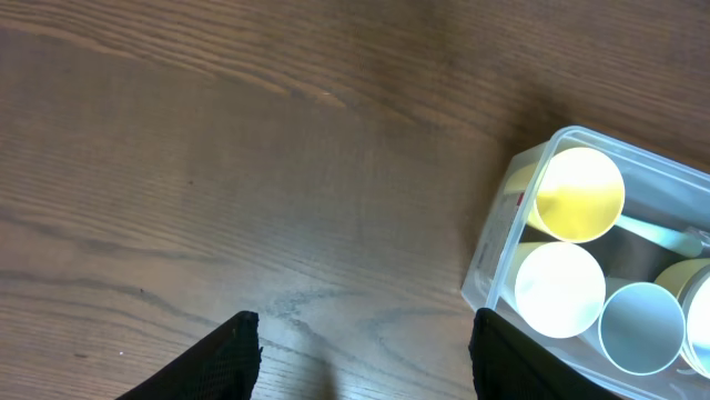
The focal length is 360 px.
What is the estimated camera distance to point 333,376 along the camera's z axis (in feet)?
1.235

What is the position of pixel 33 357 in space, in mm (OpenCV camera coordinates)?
(-332, 160, 366)

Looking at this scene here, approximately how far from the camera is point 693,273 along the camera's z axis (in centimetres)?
33.5

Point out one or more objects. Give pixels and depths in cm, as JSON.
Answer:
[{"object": "container", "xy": [487, 277], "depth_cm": 31.2}]

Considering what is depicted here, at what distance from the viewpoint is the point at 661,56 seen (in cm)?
38.4

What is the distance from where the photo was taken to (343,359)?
14.83 inches

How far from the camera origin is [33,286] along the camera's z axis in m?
0.365

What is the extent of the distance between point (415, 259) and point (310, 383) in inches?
6.72

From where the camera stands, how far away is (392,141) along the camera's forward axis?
0.376 meters

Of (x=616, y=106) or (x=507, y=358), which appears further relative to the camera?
(x=616, y=106)

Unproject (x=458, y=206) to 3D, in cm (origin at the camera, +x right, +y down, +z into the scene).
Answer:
(10.6, 0.6, 37.9)

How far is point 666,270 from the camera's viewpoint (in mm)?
374

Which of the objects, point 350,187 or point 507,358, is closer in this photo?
point 507,358

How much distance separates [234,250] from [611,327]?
14.31 inches

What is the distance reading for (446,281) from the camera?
1.245ft

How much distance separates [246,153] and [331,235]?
12.1cm

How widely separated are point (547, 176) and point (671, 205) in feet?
0.505
